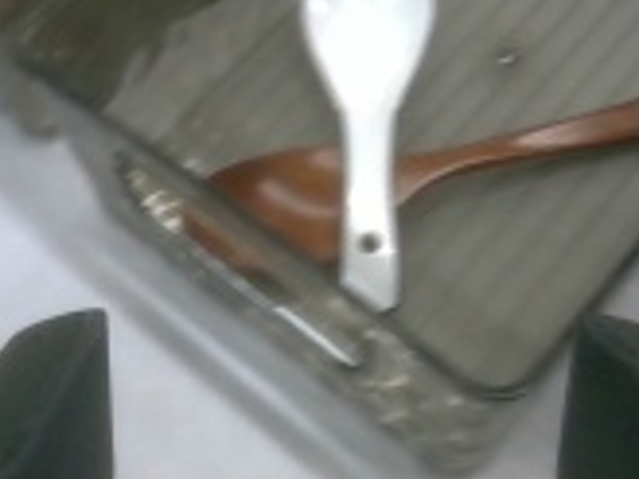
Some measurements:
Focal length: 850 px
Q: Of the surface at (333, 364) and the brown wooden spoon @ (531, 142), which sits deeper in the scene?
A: brown wooden spoon @ (531, 142)
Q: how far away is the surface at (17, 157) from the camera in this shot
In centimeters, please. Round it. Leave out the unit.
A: 29
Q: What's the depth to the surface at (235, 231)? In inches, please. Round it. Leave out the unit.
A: 8
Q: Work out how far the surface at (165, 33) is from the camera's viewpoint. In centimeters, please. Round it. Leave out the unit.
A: 31
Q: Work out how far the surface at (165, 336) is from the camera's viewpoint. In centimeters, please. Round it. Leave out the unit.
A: 26
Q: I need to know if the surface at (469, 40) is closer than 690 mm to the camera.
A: yes
